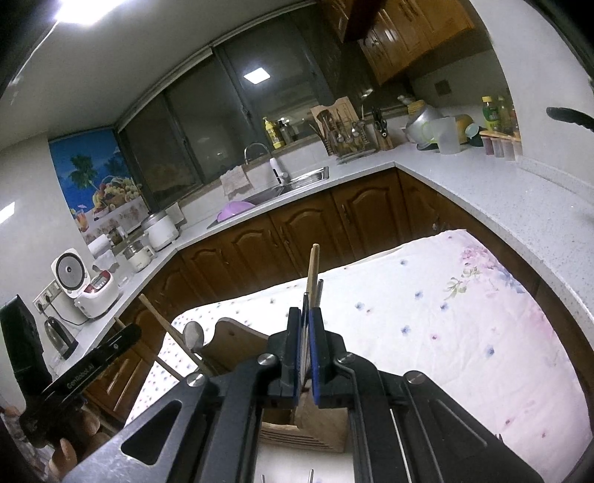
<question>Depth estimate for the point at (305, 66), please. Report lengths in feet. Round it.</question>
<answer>Looks like 4 ft.</answer>
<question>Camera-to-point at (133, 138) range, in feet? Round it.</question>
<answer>That's 5 ft.</answer>
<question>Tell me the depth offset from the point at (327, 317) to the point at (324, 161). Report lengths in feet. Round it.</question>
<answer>The gap is 4 ft.</answer>
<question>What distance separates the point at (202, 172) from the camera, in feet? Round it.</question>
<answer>Roughly 6 ft.</answer>
